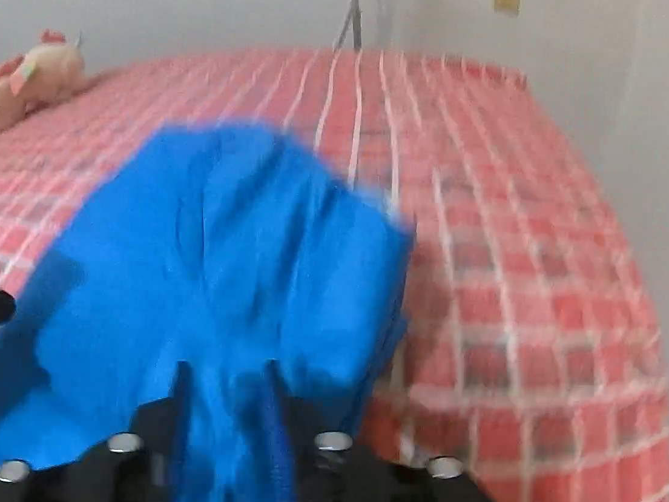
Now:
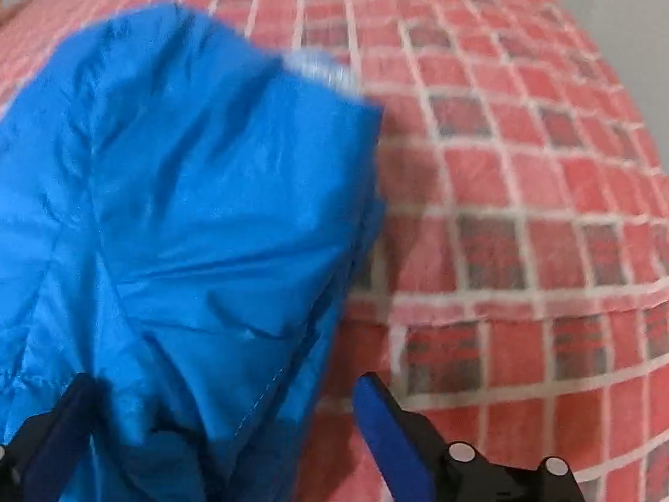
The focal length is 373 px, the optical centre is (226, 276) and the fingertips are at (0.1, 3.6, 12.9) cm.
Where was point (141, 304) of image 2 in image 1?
[218, 361]
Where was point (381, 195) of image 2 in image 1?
[405, 313]
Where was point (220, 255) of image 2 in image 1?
[283, 334]
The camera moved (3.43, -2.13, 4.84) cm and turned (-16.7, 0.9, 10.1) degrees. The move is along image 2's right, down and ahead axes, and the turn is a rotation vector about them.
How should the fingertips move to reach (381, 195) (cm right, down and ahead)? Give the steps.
Match in image 1: (405, 313)
Lens distortion: too large to triangulate
Depth: about 19.4 cm
Right of the camera: about 8.8 cm
Down from the camera: about -4.5 cm
From the fingertips = (right, down, depth) - fingertips = (8.8, -4.5, 19.4) - (0.1, 3.6, 12.9) = (8.7, -8.1, 6.5) cm
If I closed now, would that point be between the fingertips? no
